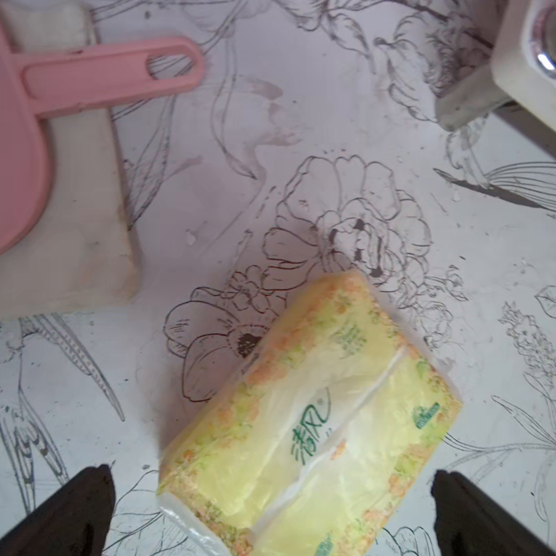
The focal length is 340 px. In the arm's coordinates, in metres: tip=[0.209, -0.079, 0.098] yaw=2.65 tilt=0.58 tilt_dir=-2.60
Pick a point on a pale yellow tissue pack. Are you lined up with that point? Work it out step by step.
Pale yellow tissue pack: at (291, 469)
Where the gripper would land: (238, 429)
Gap right in the picture ~ 0.024 m
Gap up in the picture ~ -0.019 m
Picture right, in the arm's axes = (cos(yaw), sin(yaw)) = (cos(2.65), sin(2.65)) = (-0.882, 0.472)
Picture up, in the arm's axes = (-sin(yaw), cos(yaw)) = (-0.472, -0.882)
Move = gap right * picture right + gap up * picture up = 0.024 * (-0.882, 0.472) + (-0.019) * (-0.472, -0.882) = (-0.012, 0.028) m
New position = tip + move = (0.209, -0.079) + (-0.012, 0.028) = (0.197, -0.051) m
Length of the move = sqrt((-0.012)**2 + 0.028**2) = 0.030 m
Lined up (within 0.02 m)? 0.030 >= 0.02, so no
